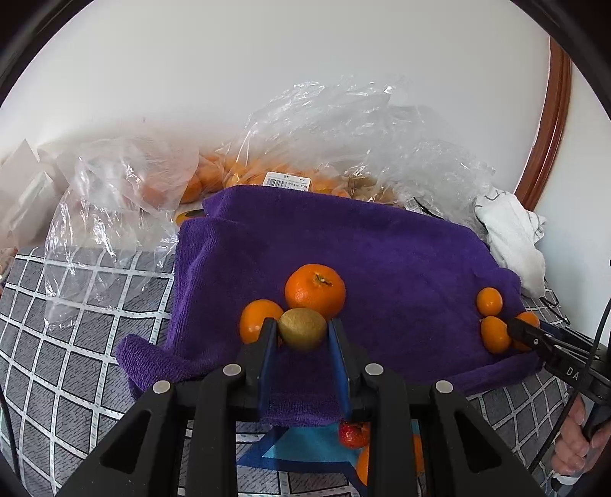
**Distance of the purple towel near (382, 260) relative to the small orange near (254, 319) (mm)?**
Measured point to point, the small orange near (254, 319) and the purple towel near (382, 260) are 157 mm apart.

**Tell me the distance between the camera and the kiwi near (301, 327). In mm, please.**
The range from the camera to the kiwi near (301, 327) is 112 mm.

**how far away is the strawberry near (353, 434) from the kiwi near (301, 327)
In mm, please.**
Taking depth into account, the kiwi near (301, 327) and the strawberry near (353, 434) are 71 mm apart.

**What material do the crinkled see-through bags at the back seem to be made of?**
Clear plastic

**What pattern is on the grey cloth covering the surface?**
Checks of pale lines

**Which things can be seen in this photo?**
Orange fruits, brownish round fruit, red fruit, purple towel, clear bags, white cloth, black grippers, a hand

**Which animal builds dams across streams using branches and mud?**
The beaver builds dams from branches and mud.

